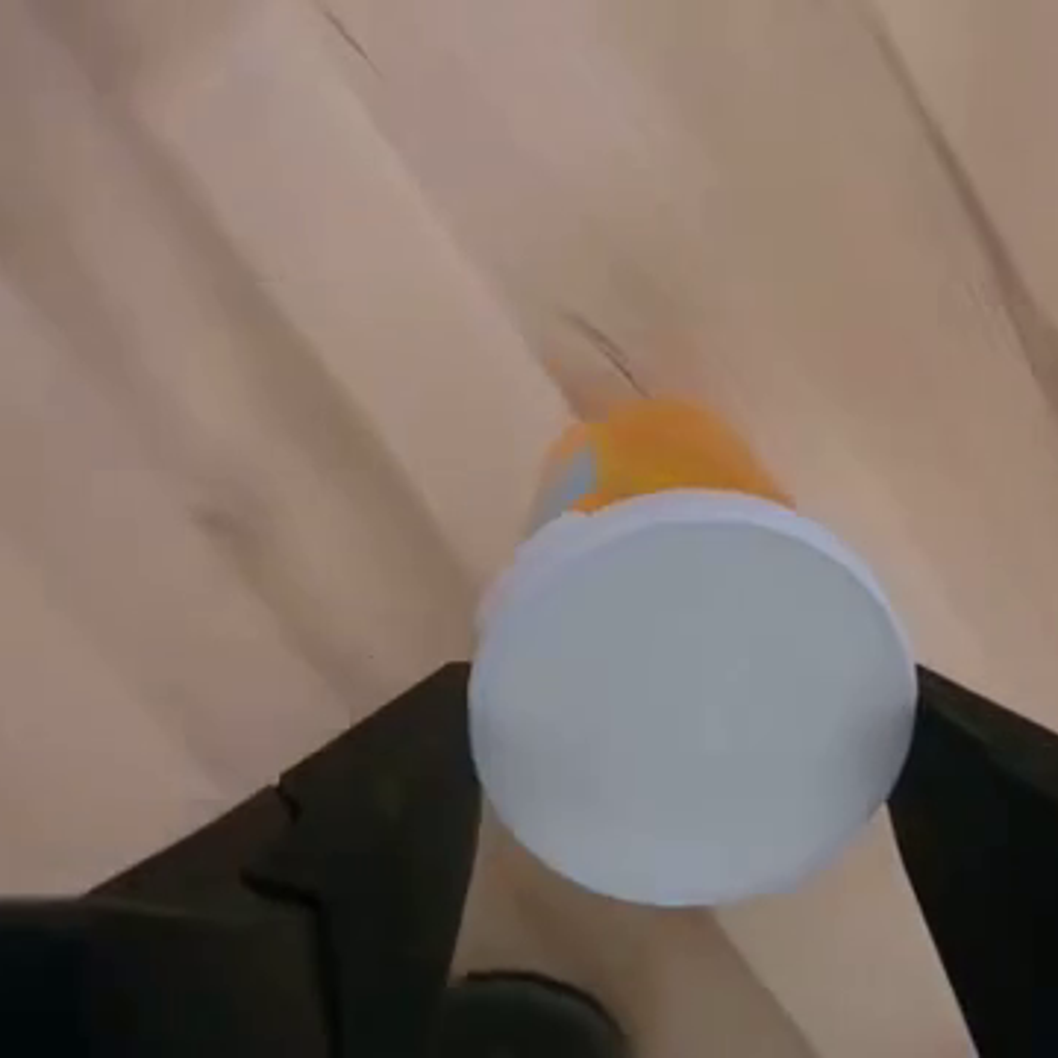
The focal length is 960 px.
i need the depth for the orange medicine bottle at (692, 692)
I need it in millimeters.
93
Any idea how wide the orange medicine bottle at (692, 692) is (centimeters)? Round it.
4
